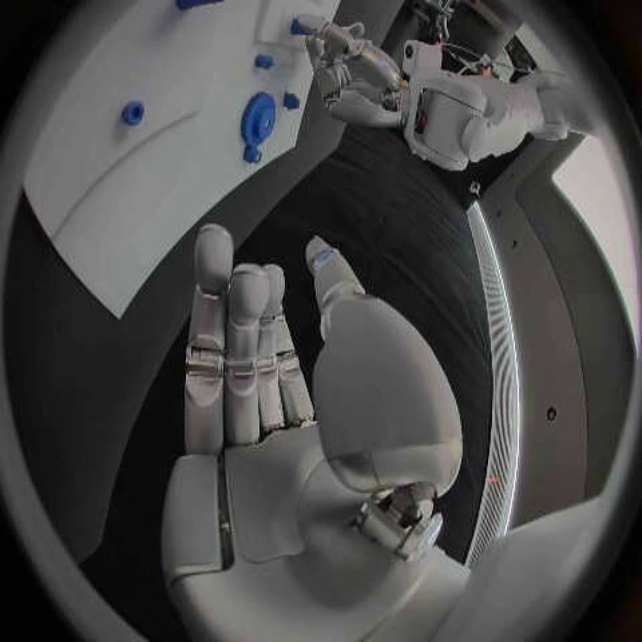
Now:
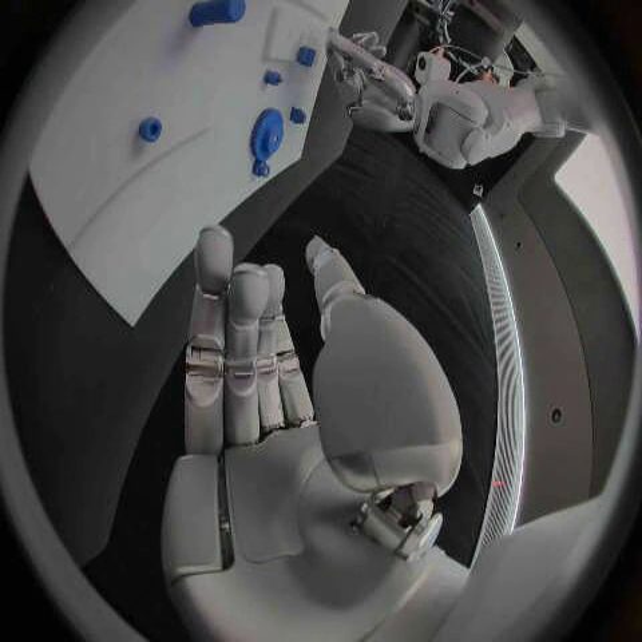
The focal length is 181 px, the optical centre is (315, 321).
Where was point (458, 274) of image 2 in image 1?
[454, 272]
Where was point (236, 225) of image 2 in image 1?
[227, 213]
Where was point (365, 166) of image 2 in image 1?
[363, 162]
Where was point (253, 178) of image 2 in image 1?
[244, 165]
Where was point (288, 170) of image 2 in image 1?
[281, 158]
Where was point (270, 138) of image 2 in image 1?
[262, 123]
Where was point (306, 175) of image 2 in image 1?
[302, 167]
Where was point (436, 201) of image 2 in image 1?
[434, 199]
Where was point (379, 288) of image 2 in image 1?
[377, 286]
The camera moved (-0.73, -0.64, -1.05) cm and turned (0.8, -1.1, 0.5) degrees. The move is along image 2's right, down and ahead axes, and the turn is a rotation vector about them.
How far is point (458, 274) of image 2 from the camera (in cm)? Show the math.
Same point in image 1: (454, 272)
Lens distortion: too large to triangulate
Depth by eye ≈ 125.6 cm
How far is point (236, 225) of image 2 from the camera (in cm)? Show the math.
Same point in image 1: (227, 213)
Lens distortion: too large to triangulate
Depth by eye ≈ 26.8 cm
